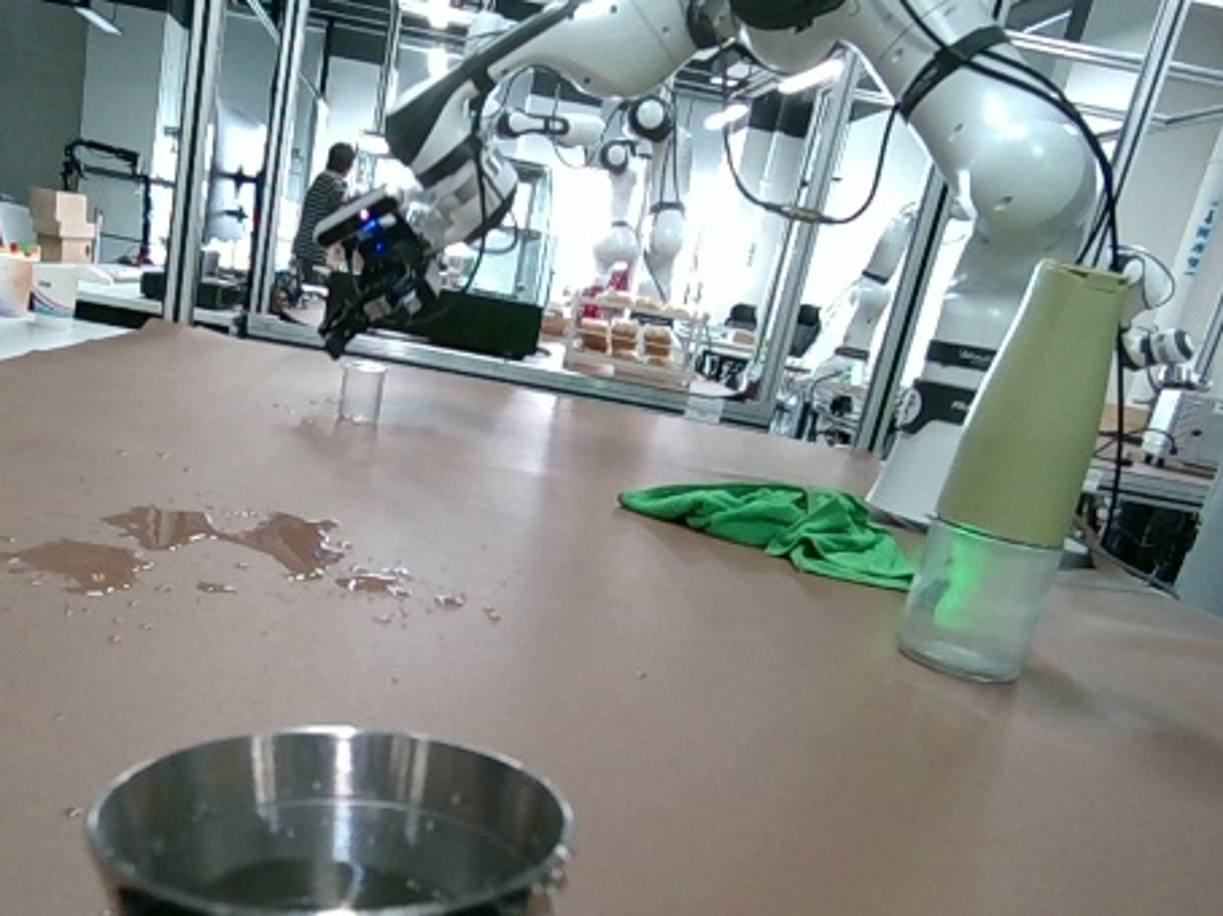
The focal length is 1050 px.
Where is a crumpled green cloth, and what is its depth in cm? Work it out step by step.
Position in the image: (774, 526)
Edges: (636, 490), (904, 550)
Apparent size = sqrt((904 - 636)^2 + (550 - 490)^2) = 275 px
Physical size: about 23.1 cm
Depth = focal length * physical size / apparent size = 1050 * 23.1 / 275 = 88.2 cm
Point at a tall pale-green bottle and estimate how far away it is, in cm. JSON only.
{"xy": [1014, 456], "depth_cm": 57.3}
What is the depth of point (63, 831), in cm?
29.9
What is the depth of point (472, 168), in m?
1.130
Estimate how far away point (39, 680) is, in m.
0.388
